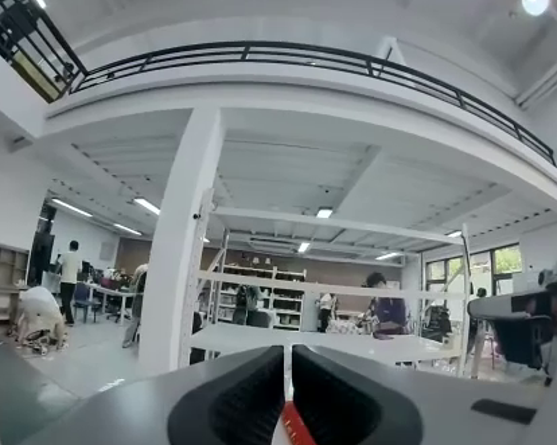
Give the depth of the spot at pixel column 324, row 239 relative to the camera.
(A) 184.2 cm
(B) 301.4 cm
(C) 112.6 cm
(A) 184.2 cm

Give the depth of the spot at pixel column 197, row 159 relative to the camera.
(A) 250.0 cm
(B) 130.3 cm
(B) 130.3 cm

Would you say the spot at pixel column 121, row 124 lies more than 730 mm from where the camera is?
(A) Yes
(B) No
(A) Yes

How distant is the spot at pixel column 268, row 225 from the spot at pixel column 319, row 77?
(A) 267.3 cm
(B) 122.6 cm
(B) 122.6 cm

